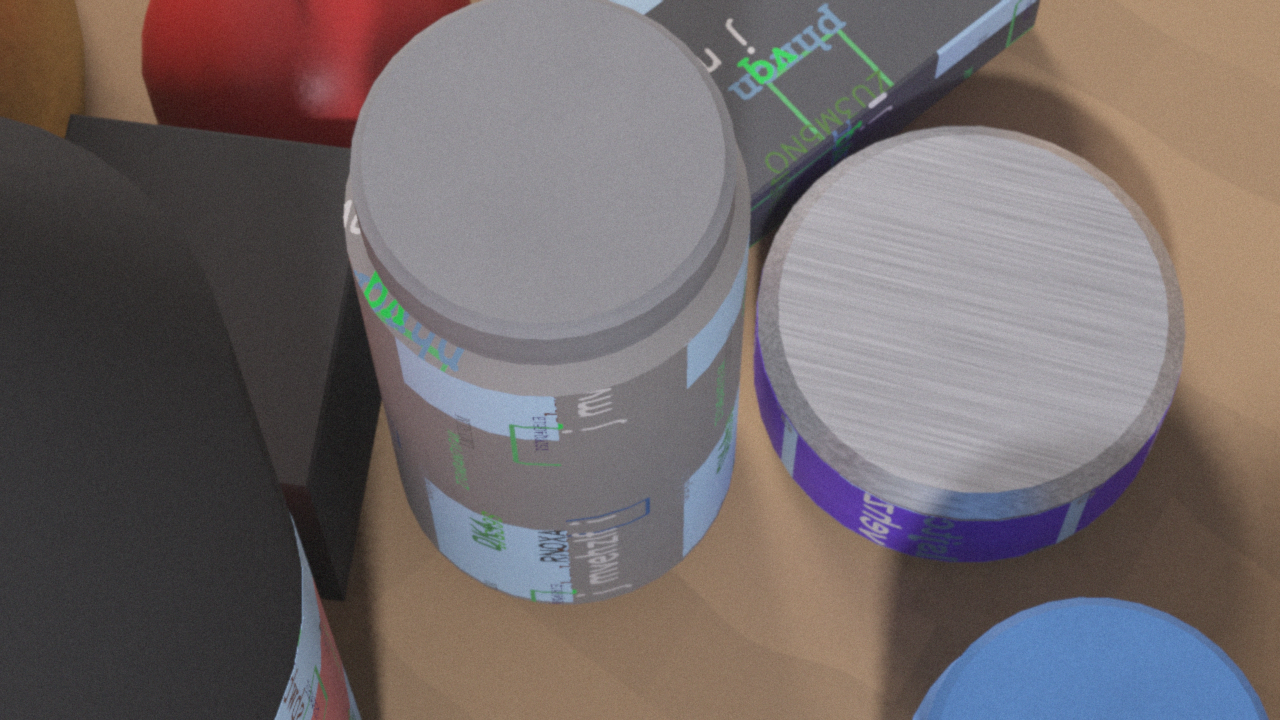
Work out how far the can @ column 966, row 343 is from the camera's viewpoint. In centimetres, please. Tell me briefly. Answer: I'd say 59.3cm.
Depth of the jar @ column 553, row 291 from the viewer, in centimetres? Tell me briefly. Answer: Around 48.4cm.
Is the gap between the camera and point column 814, row 449 smaller than 94cm? (yes/no) Answer: Yes.
What's the distance to point column 945, row 707 from the camera position, in centimetres? Tell me briefly. Answer: 49.8cm, roughly.
Point column 1059, row 51 — depth, in centimetres? Tell me briefly. Answer: 65.7cm, roughly.
Compute the depth of point column 585, row 601 in camera coordinates. In centimetres, please. Tell me briefly. Answer: About 60.3cm.
distance camera point column 476, row 450
In centimetres, please. Tell me briefly. Answer: Point column 476, row 450 sits about 53.0cm away.
Which sits in front relative to the camera, point column 212, row 153 or point column 176, row 439? Tell me briefly. Answer: Point column 176, row 439 is nearer.
